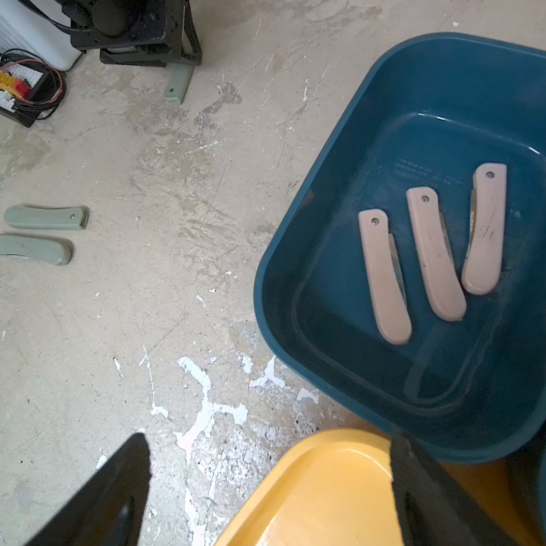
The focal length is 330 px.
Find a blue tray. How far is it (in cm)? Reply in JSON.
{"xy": [457, 103], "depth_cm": 26.1}
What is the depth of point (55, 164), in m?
0.37
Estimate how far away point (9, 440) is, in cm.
28.3
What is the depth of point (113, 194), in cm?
33.9
